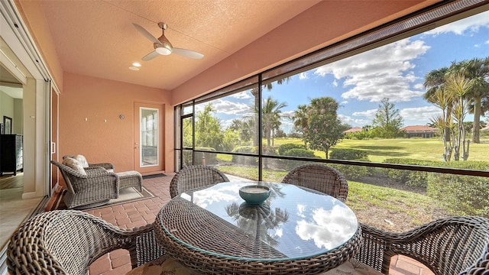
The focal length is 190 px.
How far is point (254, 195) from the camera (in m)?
1.284
